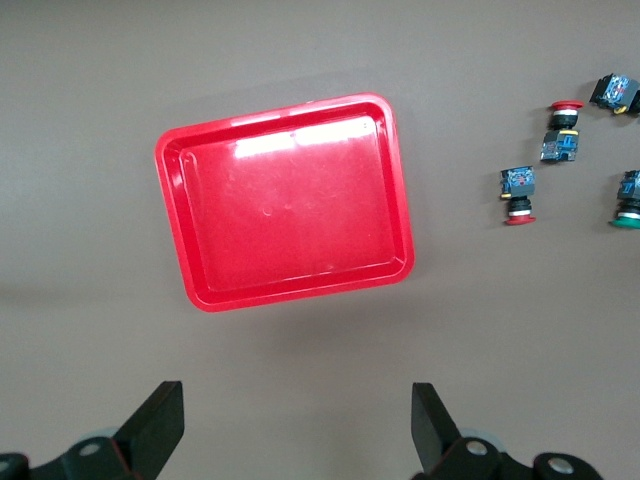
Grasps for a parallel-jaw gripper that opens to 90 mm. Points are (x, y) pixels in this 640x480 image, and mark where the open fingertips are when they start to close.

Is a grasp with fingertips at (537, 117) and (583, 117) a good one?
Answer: Yes

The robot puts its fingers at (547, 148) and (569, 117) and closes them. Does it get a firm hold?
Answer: No

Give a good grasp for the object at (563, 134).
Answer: [[533, 124], [583, 133]]

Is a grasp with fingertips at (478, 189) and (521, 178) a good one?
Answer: No

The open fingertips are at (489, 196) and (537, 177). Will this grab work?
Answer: Yes

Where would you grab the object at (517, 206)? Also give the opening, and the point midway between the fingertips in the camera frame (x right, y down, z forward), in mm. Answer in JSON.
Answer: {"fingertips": [[491, 201], [536, 184]], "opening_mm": 66, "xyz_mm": [271, -73, 548]}

